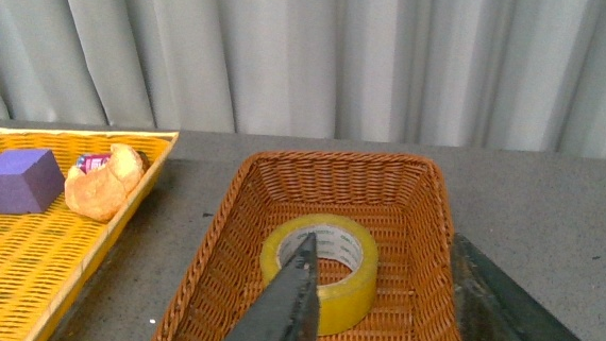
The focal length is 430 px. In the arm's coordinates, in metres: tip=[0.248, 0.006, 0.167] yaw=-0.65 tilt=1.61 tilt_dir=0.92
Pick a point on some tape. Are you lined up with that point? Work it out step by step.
Tape: at (343, 241)
Spot straight below the gripper: below the picture
Error right in the picture ~ -0.009 m
Error up in the picture ~ 0.257 m
Picture right, in the arm's axes = (cos(yaw), sin(yaw)) = (cos(-0.65), sin(-0.65)) = (0.796, -0.605)
Picture up, in the arm's axes = (-sin(yaw), cos(yaw)) = (0.605, 0.796)
Move = error right * picture right + error up * picture up = -0.009 * (0.796, -0.605) + 0.257 * (0.605, 0.796) = (0.148, 0.210) m
Goal = tip + move = (0.248, 0.006) + (0.148, 0.210) = (0.396, 0.216) m
Length of the move = sqrt(0.148**2 + 0.210**2) = 0.257 m
Lined up (within 0.02 m)? 0.257 >= 0.02, so no
